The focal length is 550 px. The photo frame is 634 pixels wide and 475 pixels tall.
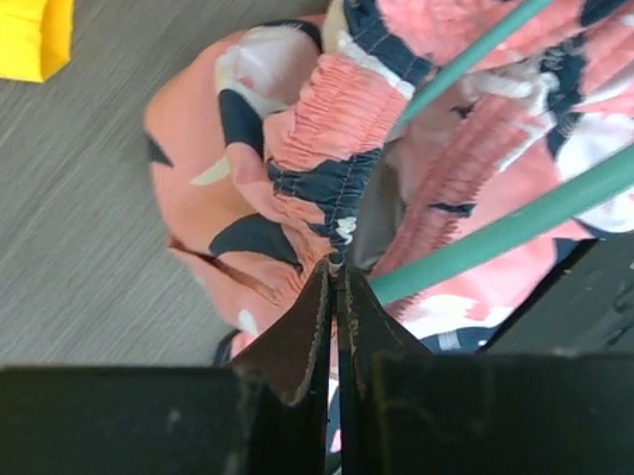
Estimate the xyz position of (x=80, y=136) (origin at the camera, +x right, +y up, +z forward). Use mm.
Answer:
(-126, 55, 298)

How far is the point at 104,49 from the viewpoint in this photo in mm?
286

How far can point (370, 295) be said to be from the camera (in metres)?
0.115

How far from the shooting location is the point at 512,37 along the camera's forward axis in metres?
0.201

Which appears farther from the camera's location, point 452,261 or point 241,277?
point 241,277

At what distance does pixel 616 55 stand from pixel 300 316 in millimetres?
188

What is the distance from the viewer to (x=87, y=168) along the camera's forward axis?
0.996 feet

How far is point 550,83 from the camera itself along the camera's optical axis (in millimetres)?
206

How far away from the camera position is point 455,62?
19.9cm

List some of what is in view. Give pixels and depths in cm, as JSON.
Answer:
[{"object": "elastic waistband", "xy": [339, 208], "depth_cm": 14.4}]

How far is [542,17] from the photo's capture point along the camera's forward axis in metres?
0.198

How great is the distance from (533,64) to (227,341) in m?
0.231

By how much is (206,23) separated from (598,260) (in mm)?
273

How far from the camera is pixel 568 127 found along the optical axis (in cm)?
27.0

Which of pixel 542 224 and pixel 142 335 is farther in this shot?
pixel 142 335

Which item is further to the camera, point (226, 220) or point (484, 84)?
point (226, 220)

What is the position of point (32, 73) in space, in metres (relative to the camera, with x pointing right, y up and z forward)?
(-0.133, 0.078, 0.261)

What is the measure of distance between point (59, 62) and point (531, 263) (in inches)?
10.76
